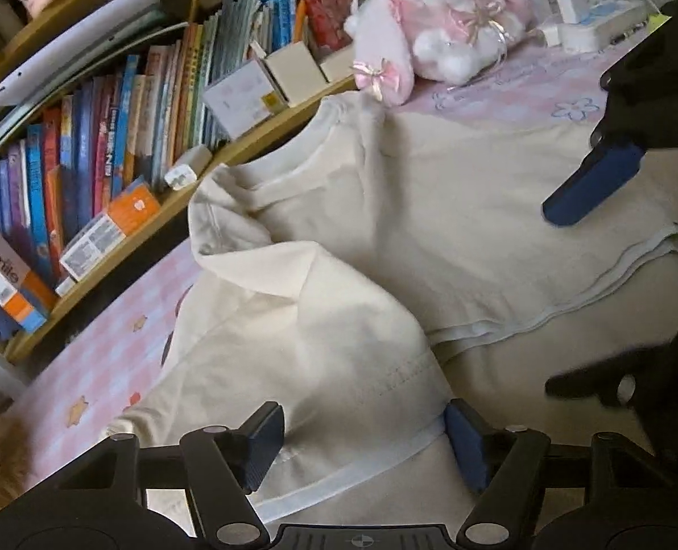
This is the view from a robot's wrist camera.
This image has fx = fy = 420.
* **depth reading for pixel 314,70:** 487 mm
* **camera depth of pixel 561,407:** 151 mm
* **pixel 463,85 camera depth:** 424 mm
* **distance from camera to pixel 80,91:** 421 mm
* **pixel 41,303 depth estimate:** 447 mm
* **pixel 579,530 camera depth:** 51 mm
